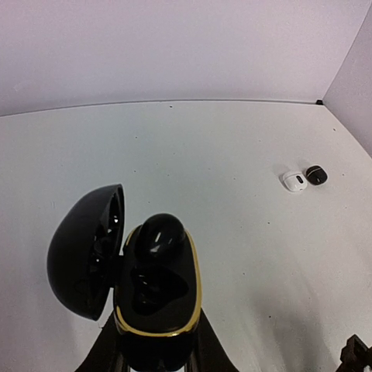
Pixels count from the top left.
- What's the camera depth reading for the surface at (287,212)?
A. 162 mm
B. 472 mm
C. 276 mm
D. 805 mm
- B
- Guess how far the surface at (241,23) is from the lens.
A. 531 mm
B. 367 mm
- A
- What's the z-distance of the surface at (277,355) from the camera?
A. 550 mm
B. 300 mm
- B
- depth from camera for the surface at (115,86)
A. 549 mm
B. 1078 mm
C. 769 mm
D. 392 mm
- A
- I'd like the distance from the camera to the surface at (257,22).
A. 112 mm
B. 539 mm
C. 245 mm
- B
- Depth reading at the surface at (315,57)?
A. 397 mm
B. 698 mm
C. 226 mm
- B
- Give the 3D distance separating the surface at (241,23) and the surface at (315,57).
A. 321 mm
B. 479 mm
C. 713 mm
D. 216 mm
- A
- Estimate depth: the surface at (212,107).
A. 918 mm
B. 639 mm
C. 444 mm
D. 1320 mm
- B
